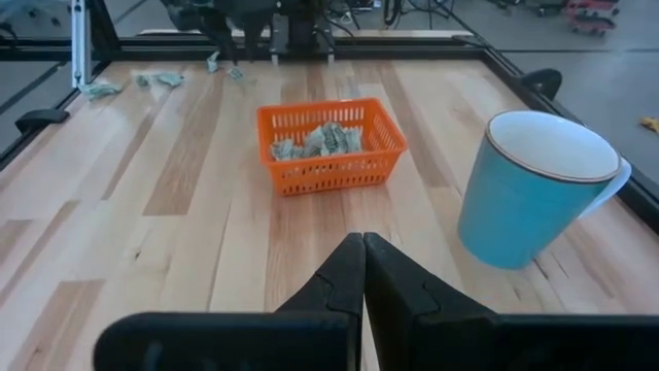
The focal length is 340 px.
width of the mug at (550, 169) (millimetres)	92
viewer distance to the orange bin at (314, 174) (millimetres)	350
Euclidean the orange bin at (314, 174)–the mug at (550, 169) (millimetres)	208
